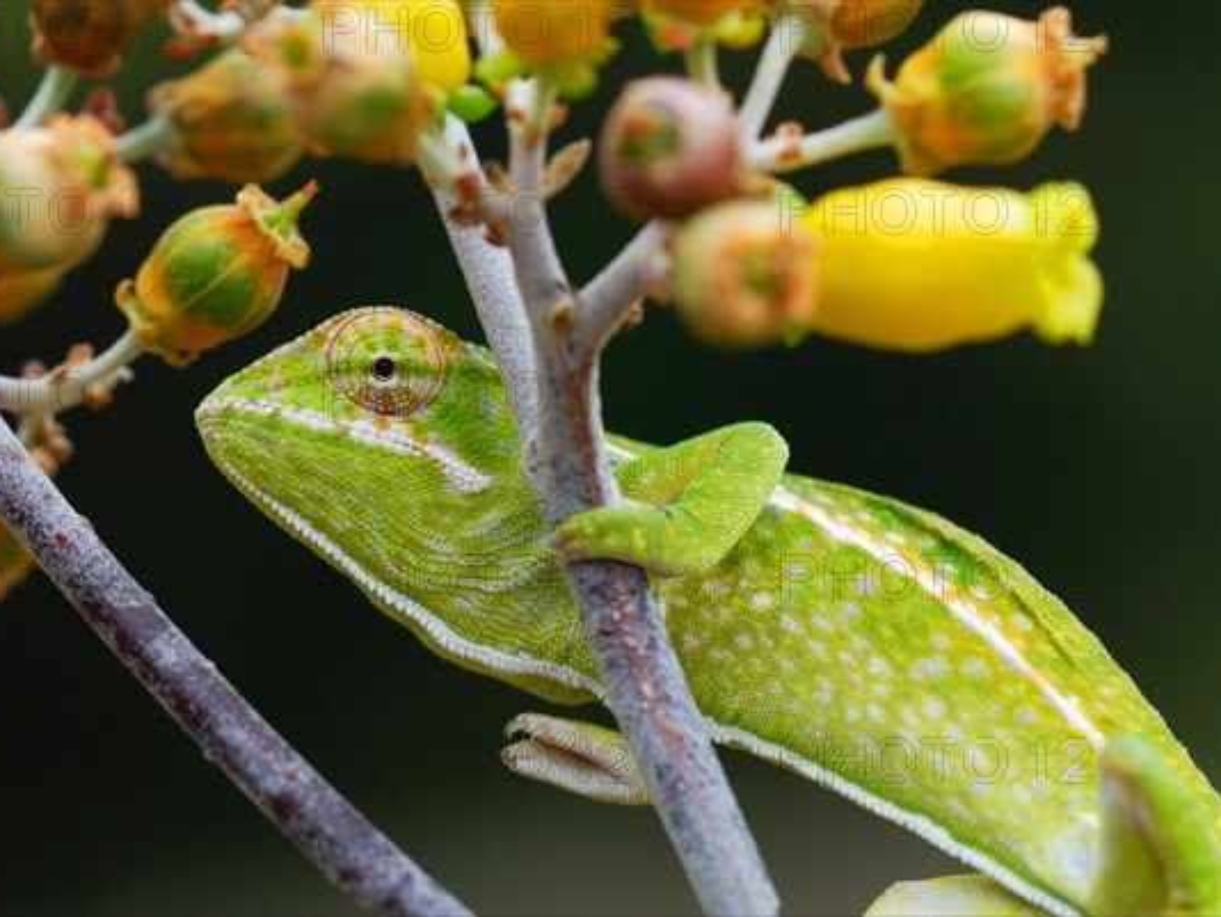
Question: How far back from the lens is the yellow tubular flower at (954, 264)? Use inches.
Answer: The yellow tubular flower at (954, 264) sits about 8.8 inches away.

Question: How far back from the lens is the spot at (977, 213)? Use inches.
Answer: The spot at (977, 213) sits about 8.9 inches away.

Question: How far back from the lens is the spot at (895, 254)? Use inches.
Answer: The spot at (895, 254) sits about 8.7 inches away.

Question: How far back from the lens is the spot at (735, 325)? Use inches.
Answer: The spot at (735, 325) sits about 8.4 inches away.

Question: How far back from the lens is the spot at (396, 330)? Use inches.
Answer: The spot at (396, 330) sits about 12.3 inches away.

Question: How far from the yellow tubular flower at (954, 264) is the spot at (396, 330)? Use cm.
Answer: It comes to 10.0 centimeters.

